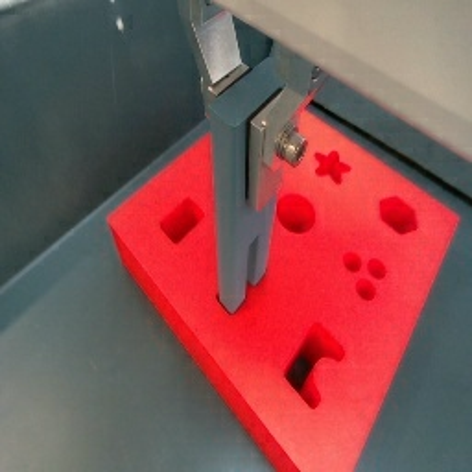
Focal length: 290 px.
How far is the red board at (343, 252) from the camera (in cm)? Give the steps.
True span ≈ 24.4 cm
Opposite edges: (197, 363), (424, 192)
Span in pixels = √((424 - 197)² + (363 - 192)²) = 284 px
Distance from the camera = focal length · true span / span in pixels = 290 · 24.4 / 284 = 24.9 cm
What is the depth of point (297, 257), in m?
0.237
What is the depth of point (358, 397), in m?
0.187
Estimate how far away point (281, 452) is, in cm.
17.9
